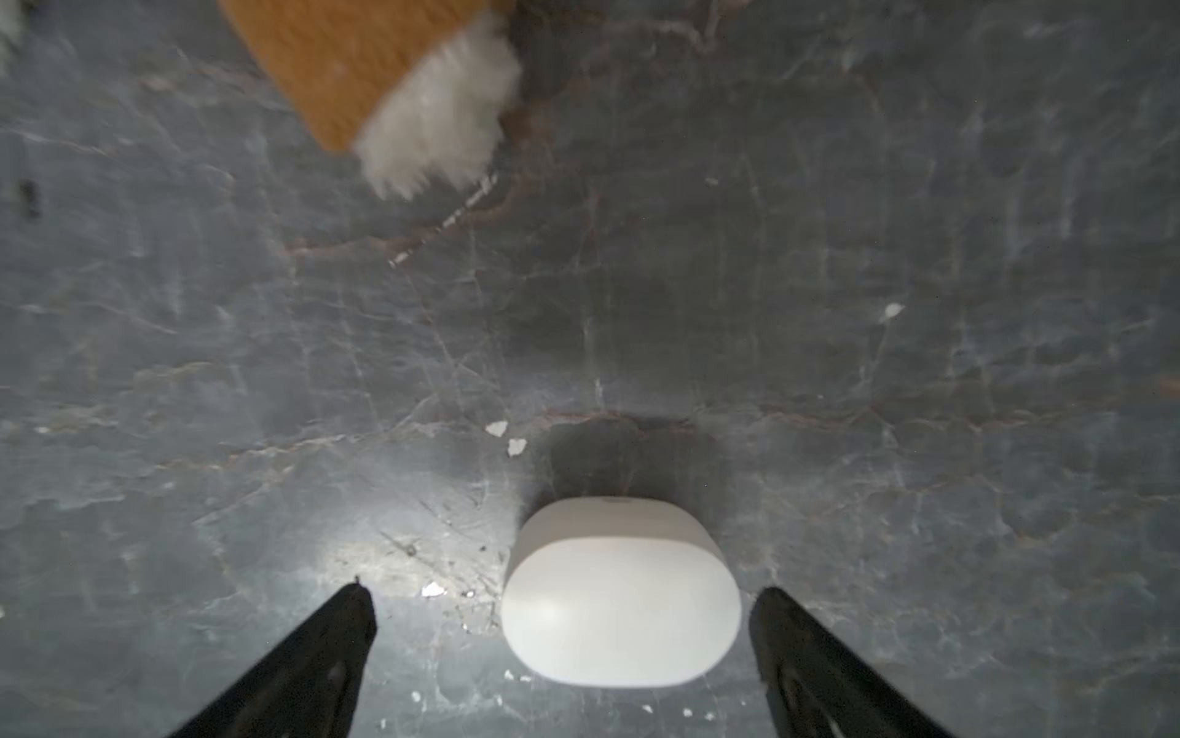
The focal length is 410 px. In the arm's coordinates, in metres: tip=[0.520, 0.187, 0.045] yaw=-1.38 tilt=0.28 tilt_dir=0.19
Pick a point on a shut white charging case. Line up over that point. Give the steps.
Shut white charging case: pixel (619, 613)
Spot straight below the gripper: (560, 588)
Offset right in the image ≈ 0.014 m
Offset up in the image ≈ -0.007 m
Image right, in the arm's axes = (cos(yaw), sin(yaw)) = (cos(-1.38), sin(-1.38)) = (0.190, -0.982)
Image up, in the arm's axes = (-sin(yaw), cos(yaw)) = (0.982, 0.190)
Move = offset right × image right + offset up × image up = 0.014 × (0.190, -0.982) + (-0.007) × (0.982, 0.190) = (-0.004, -0.015) m
Goal = tip + move = (0.520, 0.187) + (-0.004, -0.015) = (0.516, 0.172) m
Distance to move = √((-0.004)² + (-0.015)²) = 0.016 m
Already lined up (within 0.02 m)? 0.016 < 0.02, so yes
